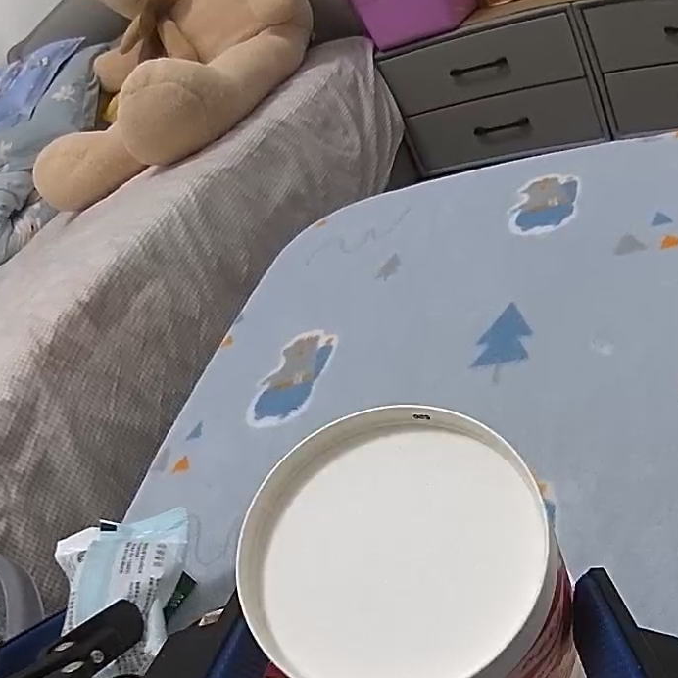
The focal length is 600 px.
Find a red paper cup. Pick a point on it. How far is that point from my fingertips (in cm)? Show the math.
Where the fingertips would meet: at (432, 592), depth ≈ 12.9 cm
Red paper cup: at (417, 584), depth ≈ 9.0 cm
Ahead = object depth - fingertip depth = 9.0 - 12.9 = -3.9 cm
Right of the fingertips ≈ -0.3 cm
Down from the fingertips ≈ -1.2 cm
Straight-line distance = sqrt(ahead^2 + right^2 + down^2) = sqrt((-3.9)^2 + (-0.3)^2 + (-1.2)^2) = 4.1 cm
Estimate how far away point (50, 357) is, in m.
0.584
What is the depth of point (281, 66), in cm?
101.8
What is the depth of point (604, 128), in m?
1.159
